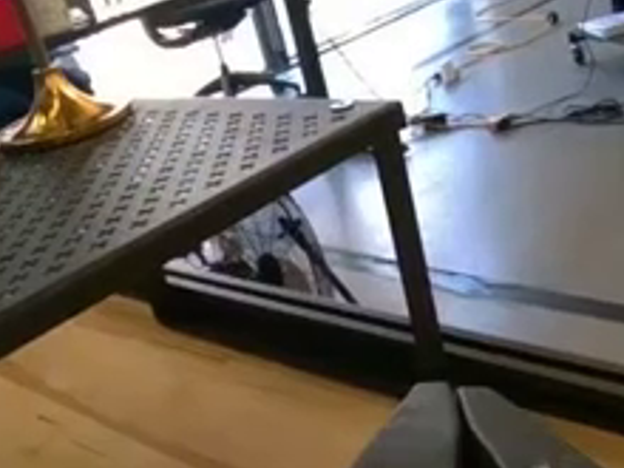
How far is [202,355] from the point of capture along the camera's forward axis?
51.0cm

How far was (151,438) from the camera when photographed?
444 mm

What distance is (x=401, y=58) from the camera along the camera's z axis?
442.9 centimetres

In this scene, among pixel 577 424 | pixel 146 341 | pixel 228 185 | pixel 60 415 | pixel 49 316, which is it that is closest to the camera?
pixel 49 316

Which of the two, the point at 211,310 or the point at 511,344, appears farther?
the point at 211,310

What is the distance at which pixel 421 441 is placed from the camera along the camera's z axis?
87mm

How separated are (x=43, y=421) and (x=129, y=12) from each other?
7.432ft

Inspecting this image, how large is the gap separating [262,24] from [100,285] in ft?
11.613

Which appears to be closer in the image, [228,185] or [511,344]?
[228,185]

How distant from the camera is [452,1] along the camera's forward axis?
5.219 m

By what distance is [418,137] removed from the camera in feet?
11.525

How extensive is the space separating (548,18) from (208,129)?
4.453m

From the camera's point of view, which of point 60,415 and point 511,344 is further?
point 60,415

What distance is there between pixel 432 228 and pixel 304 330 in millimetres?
2269

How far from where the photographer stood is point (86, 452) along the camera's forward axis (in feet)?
1.470

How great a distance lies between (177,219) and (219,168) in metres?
0.043

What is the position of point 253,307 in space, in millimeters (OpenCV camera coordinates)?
(-30, 40, 503)

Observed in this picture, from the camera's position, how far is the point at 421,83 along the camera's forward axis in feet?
13.229

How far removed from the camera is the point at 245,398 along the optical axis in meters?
0.457

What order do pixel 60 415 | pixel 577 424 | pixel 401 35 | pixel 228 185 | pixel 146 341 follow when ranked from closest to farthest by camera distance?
pixel 228 185 < pixel 577 424 < pixel 60 415 < pixel 146 341 < pixel 401 35

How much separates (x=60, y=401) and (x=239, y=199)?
0.785 ft

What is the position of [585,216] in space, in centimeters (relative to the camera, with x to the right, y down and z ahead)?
(76.3, -4.7, 252.3)

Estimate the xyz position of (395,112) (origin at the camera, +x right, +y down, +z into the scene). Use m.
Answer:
(0.034, -0.048, 0.368)
